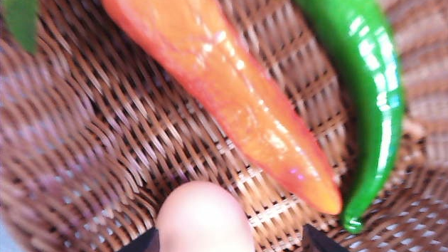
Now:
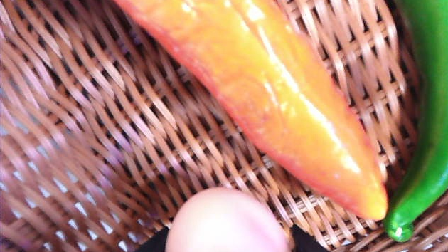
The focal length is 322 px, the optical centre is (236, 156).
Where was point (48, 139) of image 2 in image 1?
[91, 150]
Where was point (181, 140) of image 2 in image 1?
[186, 155]
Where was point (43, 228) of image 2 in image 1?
[86, 212]
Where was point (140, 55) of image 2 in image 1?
[160, 93]
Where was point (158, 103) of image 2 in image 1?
[171, 127]
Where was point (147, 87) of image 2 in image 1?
[163, 116]
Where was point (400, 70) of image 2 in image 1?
[342, 106]
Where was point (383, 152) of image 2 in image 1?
[336, 165]
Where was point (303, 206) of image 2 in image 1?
[279, 207]
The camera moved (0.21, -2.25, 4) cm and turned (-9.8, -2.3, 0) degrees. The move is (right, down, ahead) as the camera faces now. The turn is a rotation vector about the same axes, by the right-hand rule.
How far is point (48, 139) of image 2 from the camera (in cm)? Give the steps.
In image 1: (91, 150)
Lens distortion: small
With the camera's turn undone = (91, 150) rotated by (9.8, 2.3, 0) degrees = (104, 95)
Disparity in x = 104 - 48 = 56 px
Pixels from centre = 104 - 236 = -132 px
Depth = (focal length × move right - pixels from centre × move ahead) / disparity = (322 × 0.21 - (-132) × 4) / 56 = (67.62 - (-528)) / 56 = 595.62 / 56 = 10.6 cm
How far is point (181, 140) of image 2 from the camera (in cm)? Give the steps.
In image 1: (186, 155)
Lens distortion: small
With the camera's turn undone = (186, 155) rotated by (9.8, 2.3, 0) degrees = (199, 100)
Disparity in y = 100 - 140 = -40 px
Pixels from centre = 100 - 156 = -56 px
Depth = (focal length × move down - pixels from centre × move ahead) / disparity = (322 × (-2.25) - (-56) × 4) / (-40) = (-724.5 - (-224)) / (-40) = -500.5 / (-40) = 12.5 cm
